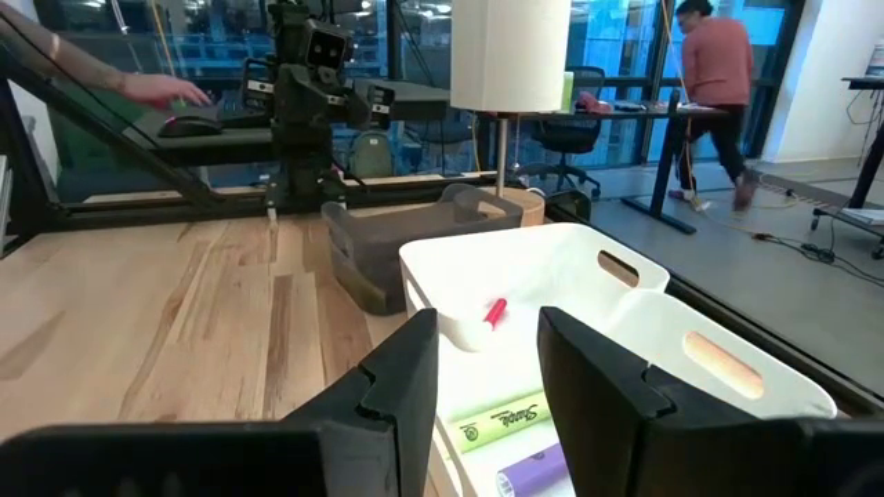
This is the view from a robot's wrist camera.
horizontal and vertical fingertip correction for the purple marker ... right by 3 cm, then down by 13 cm
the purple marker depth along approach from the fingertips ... 8 cm
